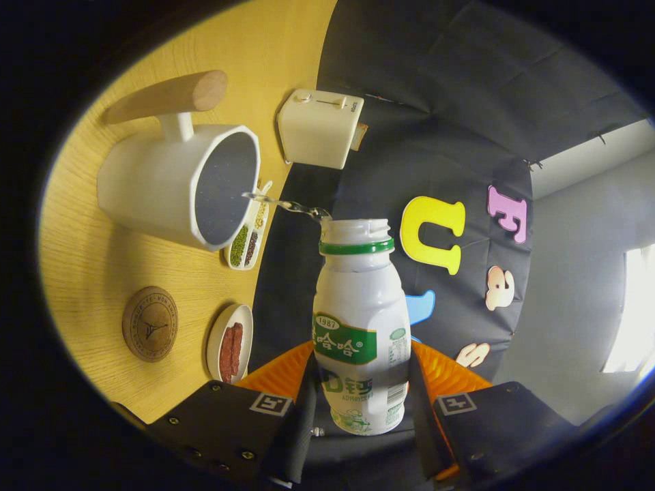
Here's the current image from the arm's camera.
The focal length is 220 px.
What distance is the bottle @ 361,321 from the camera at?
around 9.4 centimetres
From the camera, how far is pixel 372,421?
around 9.7 centimetres
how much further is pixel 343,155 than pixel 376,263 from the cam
around 63.0 centimetres
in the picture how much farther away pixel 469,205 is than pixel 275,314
around 19.2 centimetres
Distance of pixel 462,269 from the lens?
around 93.6 centimetres
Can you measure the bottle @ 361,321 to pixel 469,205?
around 123.3 centimetres
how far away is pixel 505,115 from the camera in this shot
around 82.8 centimetres
